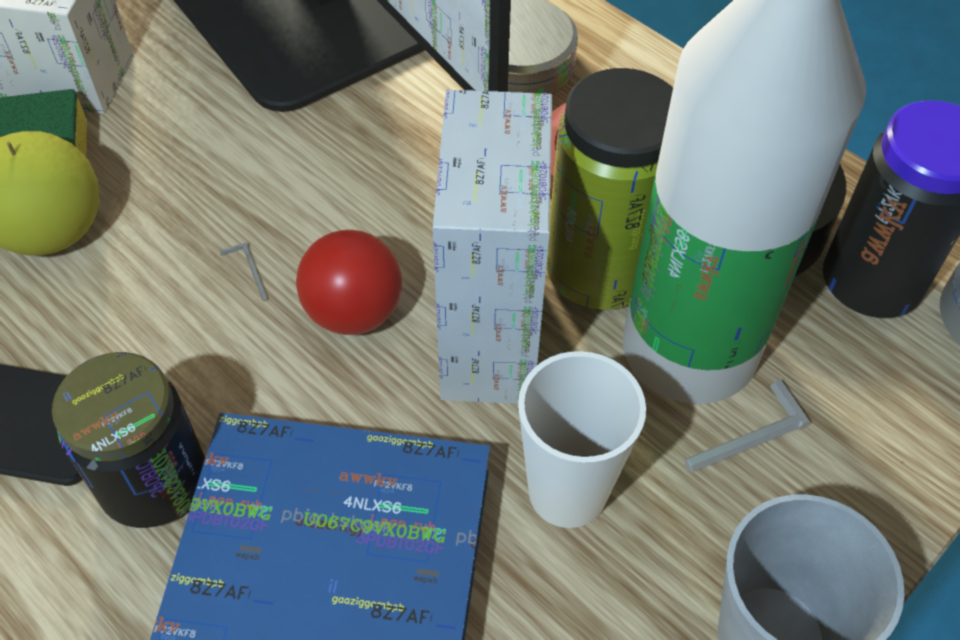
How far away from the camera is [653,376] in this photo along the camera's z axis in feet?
2.246

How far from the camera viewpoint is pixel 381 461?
2.068 feet

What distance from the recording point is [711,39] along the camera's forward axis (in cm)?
50.5

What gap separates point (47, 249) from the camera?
724 millimetres

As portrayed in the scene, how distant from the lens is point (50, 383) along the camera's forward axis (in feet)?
2.251

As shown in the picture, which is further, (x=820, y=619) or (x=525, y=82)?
(x=525, y=82)

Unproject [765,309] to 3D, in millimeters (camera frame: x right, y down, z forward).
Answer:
(159, -6, 615)

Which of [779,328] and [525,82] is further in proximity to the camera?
[525,82]

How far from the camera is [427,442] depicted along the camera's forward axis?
2.091 ft

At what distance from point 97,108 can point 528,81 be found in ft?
1.053

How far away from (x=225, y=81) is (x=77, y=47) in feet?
0.375

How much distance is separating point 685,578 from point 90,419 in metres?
0.336

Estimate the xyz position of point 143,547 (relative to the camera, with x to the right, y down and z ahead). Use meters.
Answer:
(-0.193, 0.130, 0.635)

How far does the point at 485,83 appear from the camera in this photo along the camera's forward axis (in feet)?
2.222

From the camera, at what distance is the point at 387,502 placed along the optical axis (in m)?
0.616

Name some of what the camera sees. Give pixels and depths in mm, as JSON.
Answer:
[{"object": "jar", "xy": [604, 183], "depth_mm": 624}, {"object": "ball", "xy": [349, 282], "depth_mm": 667}]

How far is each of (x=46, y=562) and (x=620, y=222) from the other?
383 millimetres

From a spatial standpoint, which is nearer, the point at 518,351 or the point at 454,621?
the point at 454,621
